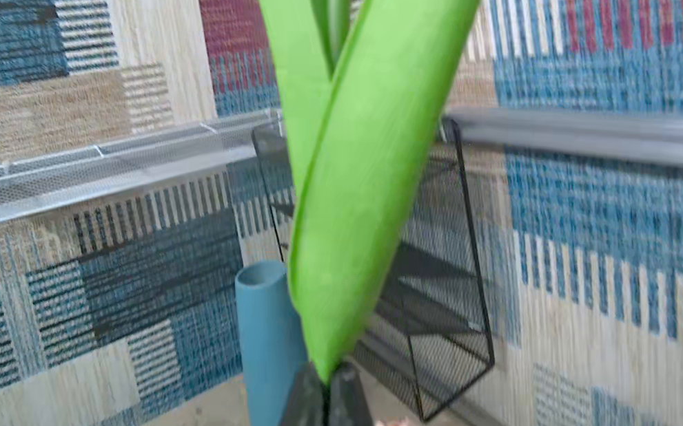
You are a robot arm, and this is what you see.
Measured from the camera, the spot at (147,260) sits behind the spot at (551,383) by 186 mm.
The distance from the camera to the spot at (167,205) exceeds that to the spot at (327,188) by 693 mm.
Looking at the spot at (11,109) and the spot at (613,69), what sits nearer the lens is the spot at (613,69).
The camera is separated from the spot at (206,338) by 859 mm.
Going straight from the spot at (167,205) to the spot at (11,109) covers 260 mm.
